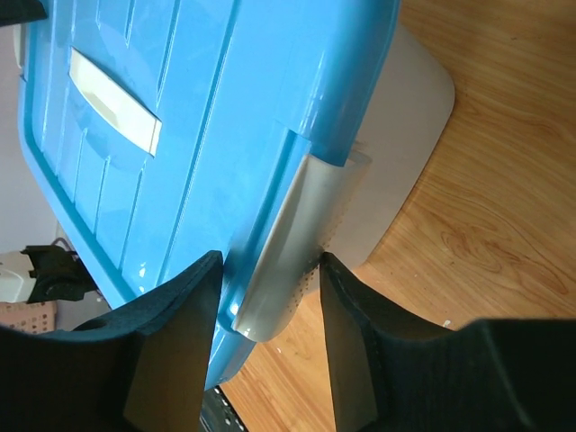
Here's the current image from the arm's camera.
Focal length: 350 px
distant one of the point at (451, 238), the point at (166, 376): The point at (451, 238).
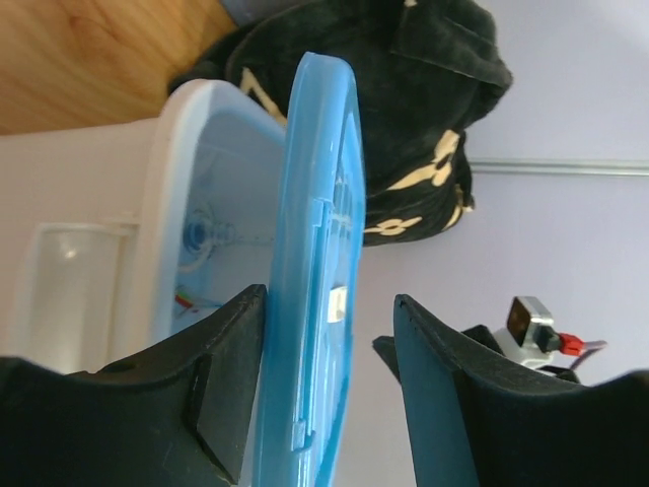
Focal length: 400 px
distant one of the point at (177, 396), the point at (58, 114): The point at (58, 114).
